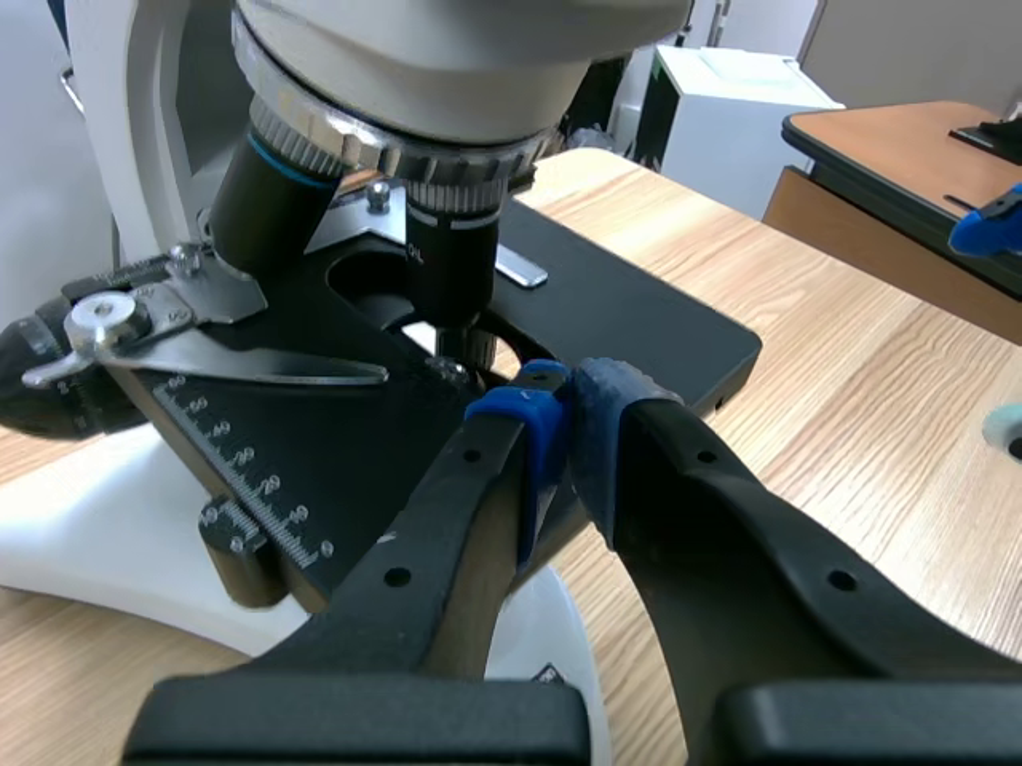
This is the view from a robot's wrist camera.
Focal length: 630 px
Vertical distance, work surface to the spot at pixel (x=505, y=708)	23.9 cm
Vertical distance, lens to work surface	28.6 cm
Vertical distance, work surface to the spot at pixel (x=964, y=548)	0.0 cm
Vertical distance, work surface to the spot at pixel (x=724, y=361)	18.2 cm
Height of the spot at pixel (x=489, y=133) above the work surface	24.3 cm
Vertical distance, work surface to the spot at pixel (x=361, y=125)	24.3 cm
